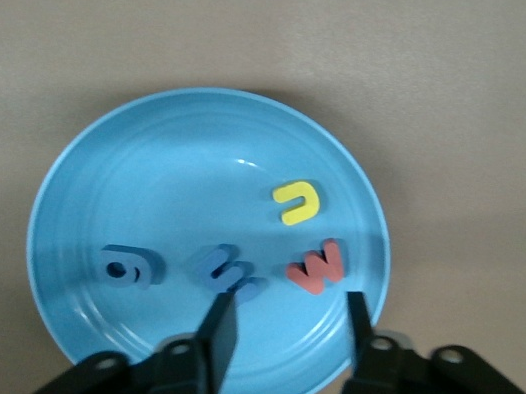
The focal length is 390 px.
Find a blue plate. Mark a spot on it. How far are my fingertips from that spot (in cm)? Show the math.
Where the fingertips would meet: pixel (290, 309), depth ≈ 16.4 cm
Blue plate: pixel (172, 177), depth ≈ 22.3 cm
Ahead = object depth - fingertip depth = 22.3 - 16.4 = 5.9 cm
Right of the fingertips ≈ -7.2 cm
Down from the fingertips ≈ -5.5 cm
Straight-line distance = √(ahead² + right² + down²) = √(5.9² + (-7.2)² + (-5.5)²) = 10.8 cm
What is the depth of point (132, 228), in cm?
22.7
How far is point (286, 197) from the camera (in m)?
0.222
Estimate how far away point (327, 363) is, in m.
0.231
